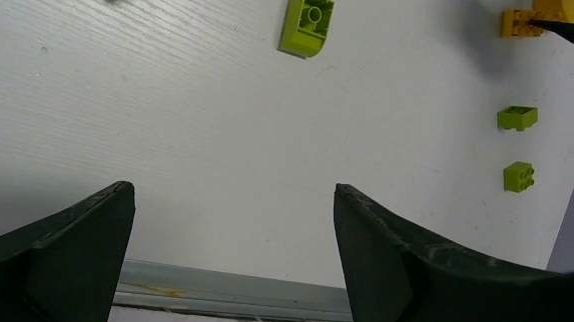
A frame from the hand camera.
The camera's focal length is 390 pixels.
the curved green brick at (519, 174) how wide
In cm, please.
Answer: 3.8 cm.
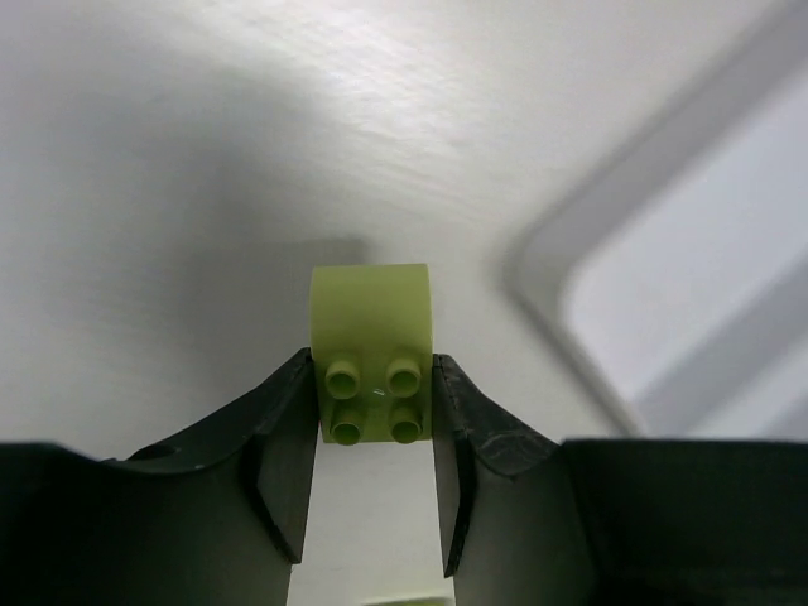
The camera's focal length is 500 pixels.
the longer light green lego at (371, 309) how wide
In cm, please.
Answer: 3.1 cm.
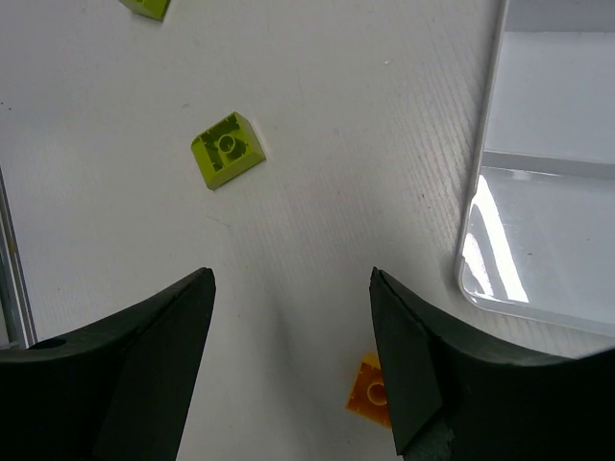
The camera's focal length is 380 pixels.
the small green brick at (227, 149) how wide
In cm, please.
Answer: 4.4 cm.
